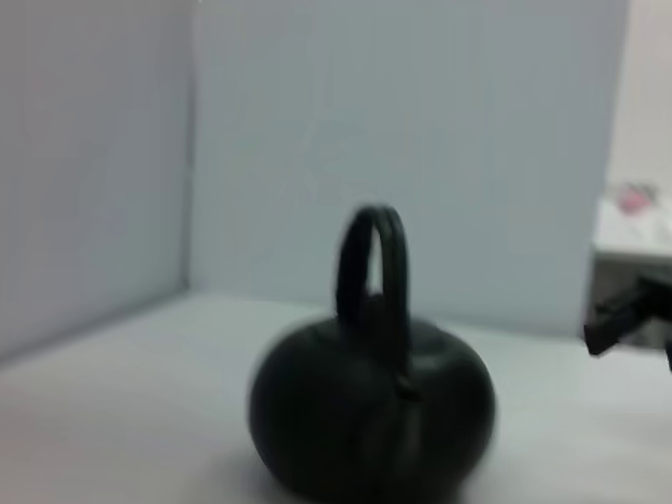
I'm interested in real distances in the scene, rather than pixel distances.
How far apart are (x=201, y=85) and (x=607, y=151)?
15.34 inches

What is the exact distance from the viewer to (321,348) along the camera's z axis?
458 millimetres

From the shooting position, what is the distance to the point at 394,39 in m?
0.845

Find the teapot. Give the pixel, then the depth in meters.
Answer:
[373, 409], 0.422 meters

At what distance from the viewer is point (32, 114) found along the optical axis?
0.670 metres

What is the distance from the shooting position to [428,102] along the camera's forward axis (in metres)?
0.845

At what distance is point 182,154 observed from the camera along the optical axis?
0.898m

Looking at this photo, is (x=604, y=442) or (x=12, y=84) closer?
(x=604, y=442)

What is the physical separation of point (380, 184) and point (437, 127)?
0.075 meters

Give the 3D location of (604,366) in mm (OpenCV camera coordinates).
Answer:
(220, 94, 754)

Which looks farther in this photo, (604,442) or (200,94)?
(200,94)

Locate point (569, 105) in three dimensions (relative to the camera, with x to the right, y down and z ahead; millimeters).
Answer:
(205, -129, 813)

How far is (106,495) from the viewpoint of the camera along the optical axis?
46.6cm

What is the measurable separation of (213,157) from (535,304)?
347mm

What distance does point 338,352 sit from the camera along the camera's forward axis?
451mm

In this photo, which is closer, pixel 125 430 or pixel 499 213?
pixel 125 430

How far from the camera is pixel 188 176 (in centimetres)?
91.5

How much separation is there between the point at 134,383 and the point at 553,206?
0.412 metres
